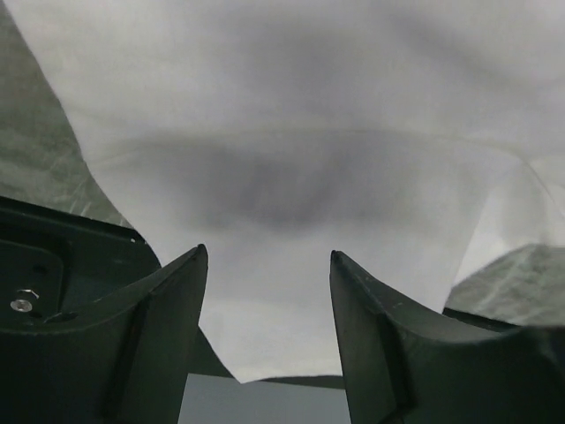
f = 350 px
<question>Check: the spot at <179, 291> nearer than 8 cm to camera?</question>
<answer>No.</answer>
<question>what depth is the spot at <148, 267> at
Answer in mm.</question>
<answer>187</answer>
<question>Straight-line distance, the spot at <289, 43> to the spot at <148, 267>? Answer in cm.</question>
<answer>13.3</answer>
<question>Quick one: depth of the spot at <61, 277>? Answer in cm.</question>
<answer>18.1</answer>
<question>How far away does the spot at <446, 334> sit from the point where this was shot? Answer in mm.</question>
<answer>62</answer>
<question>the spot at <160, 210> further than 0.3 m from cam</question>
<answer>No.</answer>
